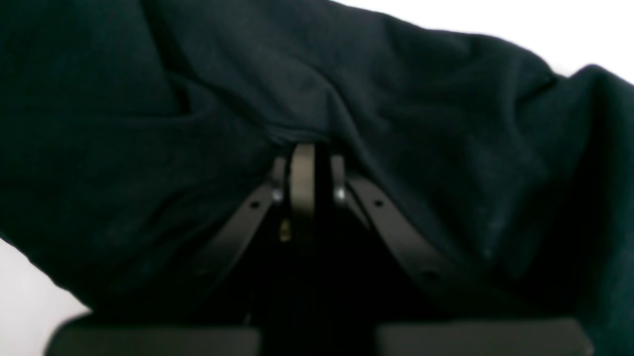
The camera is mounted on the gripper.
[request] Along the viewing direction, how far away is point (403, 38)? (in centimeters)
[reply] ~12.0 cm
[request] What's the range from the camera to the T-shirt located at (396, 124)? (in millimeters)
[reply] ~119 mm
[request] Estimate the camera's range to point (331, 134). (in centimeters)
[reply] ~11.5 cm
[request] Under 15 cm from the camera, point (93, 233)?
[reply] yes
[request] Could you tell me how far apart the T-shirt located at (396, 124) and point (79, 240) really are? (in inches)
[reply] ~5.6 in
